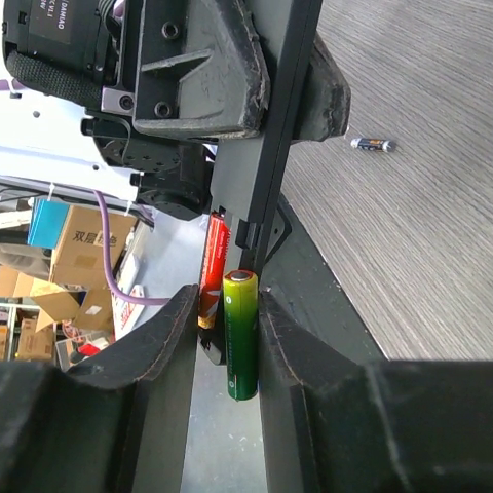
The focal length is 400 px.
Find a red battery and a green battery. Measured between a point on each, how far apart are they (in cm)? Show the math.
Red battery: pixel (218, 236), depth ≈ 13.9 cm
Green battery: pixel (238, 282), depth ≈ 11.7 cm
Gap in the image plane ≈ 1.5 cm
Depth gap = 13.9 − 11.7 = 2.2 cm
Distance = √(gap in the image plane² + depth gap²) = √(1.5² + 2.2²) = 2.7 cm
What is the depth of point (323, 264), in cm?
37.6
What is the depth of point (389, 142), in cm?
32.2
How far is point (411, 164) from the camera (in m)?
0.31
